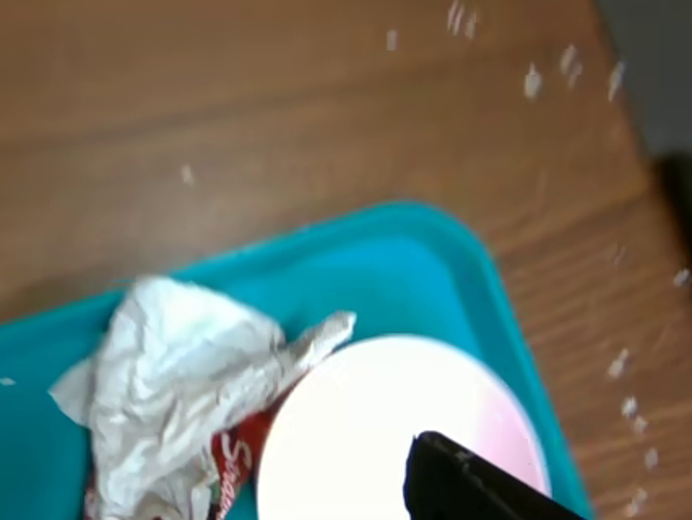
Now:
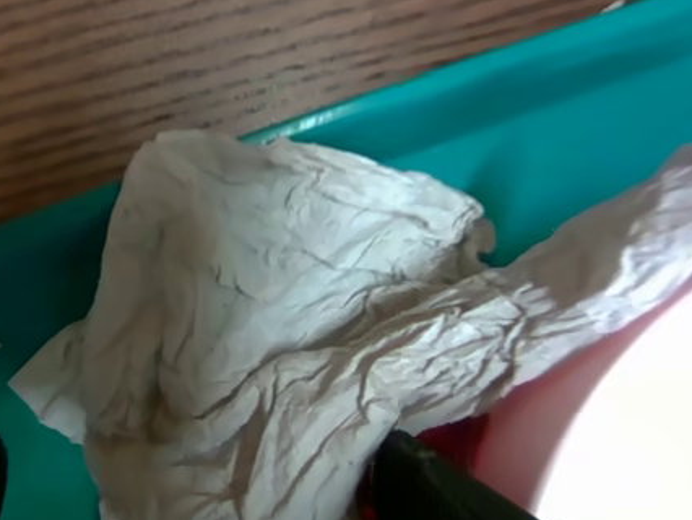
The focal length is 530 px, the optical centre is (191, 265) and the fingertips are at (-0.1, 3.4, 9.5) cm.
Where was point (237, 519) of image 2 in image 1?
[158, 444]
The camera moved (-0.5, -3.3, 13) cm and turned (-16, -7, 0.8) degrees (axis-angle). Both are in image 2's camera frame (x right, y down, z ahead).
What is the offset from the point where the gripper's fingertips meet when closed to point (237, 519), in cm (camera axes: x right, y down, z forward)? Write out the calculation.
Same point in image 1: (158, 444)
Lens distortion: small
Corrected for the turn = (158, 444) rotated by (16, 7, -0.8) degrees = (225, 289)
Disparity in y = 289 − 519 = -230 px
Pixels from centre = 289 − 265 = 24 px
Depth = (focal length × move down − pixels from centre × move ahead) / disparity = (530 × (-3.3) − 24 × 13) / (-230) = (-1749 − 312) / (-230) = -2061 / (-230) = 9.0 cm
Right of the camera = (x − centre x) × depth / focal length = (237 − 191) × 9.0 / 530 = 0.8 cm
Down from the camera = (y − centre y) × depth / focal length = (519 − 265) × 9.0 / 530 = 4.3 cm
Offset = (right, down, depth) − fingertips = (0.8, 4.3, 9.0) − (-0.1, 3.4, 9.5) = (0.9, 0.9, -0.5) cm
Would closing now pinch that exact spot? yes
